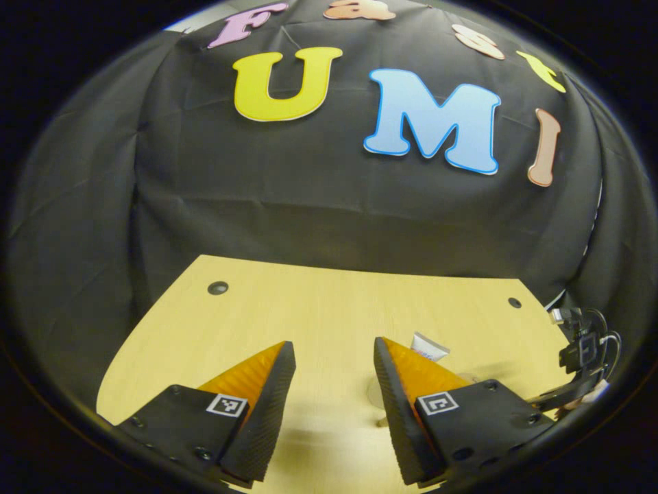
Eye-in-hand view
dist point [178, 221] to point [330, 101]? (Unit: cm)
I'd say 65.5 cm.
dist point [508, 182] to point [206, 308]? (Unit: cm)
I'd say 92.3 cm.
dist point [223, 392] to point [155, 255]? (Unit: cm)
I'd say 94.0 cm.
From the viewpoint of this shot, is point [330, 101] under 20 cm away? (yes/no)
no
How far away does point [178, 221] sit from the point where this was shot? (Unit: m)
Close to 0.648 m.
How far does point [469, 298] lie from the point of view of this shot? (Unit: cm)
Around 55.4 cm.
